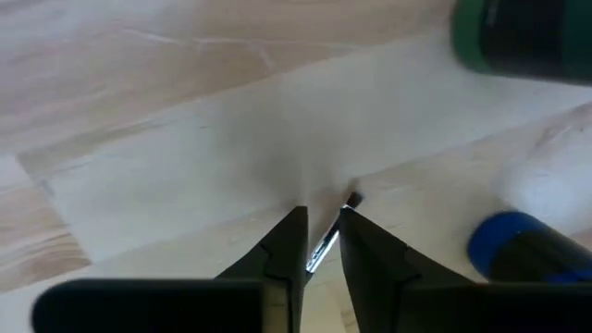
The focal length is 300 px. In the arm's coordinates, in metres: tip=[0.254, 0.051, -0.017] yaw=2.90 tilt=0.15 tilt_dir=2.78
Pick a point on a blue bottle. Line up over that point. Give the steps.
Blue bottle: pixel (518, 249)
Spot straight below the gripper: (324, 216)
Offset right in the picture ~ 0.074 m
Offset up in the picture ~ -0.013 m
Picture right, in the arm's axes = (cos(yaw), sin(yaw)) = (cos(2.90), sin(2.90)) = (-0.971, 0.239)
Picture up, in the arm's axes = (-sin(yaw), cos(yaw)) = (-0.239, -0.971)
Move = offset right * picture right + offset up * picture up = 0.074 * (-0.971, 0.239) + (-0.013) * (-0.239, -0.971) = (-0.069, 0.030) m
Goal = tip + move = (0.254, 0.051) + (-0.069, 0.030) = (0.185, 0.081) m
Length of the move = sqrt((-0.069)**2 + 0.030**2) = 0.075 m
Already lined up (within 0.02 m)? 0.075 >= 0.02, so no
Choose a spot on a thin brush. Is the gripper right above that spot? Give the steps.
Thin brush: pixel (323, 249)
Spot straight below the gripper: (324, 216)
Offset right in the picture ~ 0.000 m
Offset up in the picture ~ -0.014 m
Picture right, in the arm's axes = (cos(yaw), sin(yaw)) = (cos(2.90), sin(2.90)) = (-0.971, 0.239)
Picture up, in the arm's axes = (-sin(yaw), cos(yaw)) = (-0.239, -0.971)
Move = offset right * picture right + offset up * picture up = 0.000 * (-0.971, 0.239) + (-0.014) * (-0.239, -0.971) = (0.003, 0.014) m
Goal = tip + move = (0.254, 0.051) + (0.003, 0.014) = (0.257, 0.065) m
Length of the move = sqrt(0.003**2 + 0.014**2) = 0.014 m
Lined up (within 0.02 m)? 0.014 < 0.02, so yes
